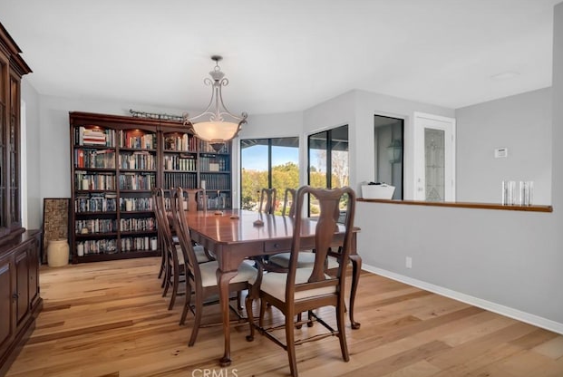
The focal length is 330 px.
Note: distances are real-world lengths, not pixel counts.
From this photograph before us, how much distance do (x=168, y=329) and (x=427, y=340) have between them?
6.33 feet

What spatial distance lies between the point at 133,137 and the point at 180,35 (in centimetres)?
271

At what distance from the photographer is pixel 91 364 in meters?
2.03

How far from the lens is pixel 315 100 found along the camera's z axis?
16.8 ft

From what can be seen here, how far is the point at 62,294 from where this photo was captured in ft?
11.0

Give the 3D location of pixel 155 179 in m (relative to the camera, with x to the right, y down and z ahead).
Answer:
(-2.05, -0.14, 5.30)

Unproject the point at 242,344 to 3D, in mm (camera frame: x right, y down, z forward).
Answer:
(-272, 1090, 2277)

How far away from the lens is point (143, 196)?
5426 millimetres

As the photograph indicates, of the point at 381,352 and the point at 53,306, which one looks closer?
the point at 381,352

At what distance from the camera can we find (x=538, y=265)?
2604 mm

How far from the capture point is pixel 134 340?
7.72 feet

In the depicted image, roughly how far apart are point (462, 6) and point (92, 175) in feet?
16.7

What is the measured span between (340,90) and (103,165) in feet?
12.2

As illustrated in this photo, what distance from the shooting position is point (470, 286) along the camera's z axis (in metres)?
3.09

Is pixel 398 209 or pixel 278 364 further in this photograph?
pixel 398 209

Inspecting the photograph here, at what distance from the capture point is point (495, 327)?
255 cm

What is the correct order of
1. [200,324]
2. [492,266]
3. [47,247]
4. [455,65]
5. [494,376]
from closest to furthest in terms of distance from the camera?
[494,376] → [200,324] → [492,266] → [455,65] → [47,247]

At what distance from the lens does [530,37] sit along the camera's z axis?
301 cm

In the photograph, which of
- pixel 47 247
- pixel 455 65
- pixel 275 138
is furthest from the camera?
pixel 275 138

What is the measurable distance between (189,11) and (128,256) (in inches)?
152

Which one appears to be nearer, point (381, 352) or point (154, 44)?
point (381, 352)

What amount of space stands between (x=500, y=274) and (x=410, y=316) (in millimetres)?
902

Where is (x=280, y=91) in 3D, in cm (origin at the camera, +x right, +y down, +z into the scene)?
(-1, -139, 467)
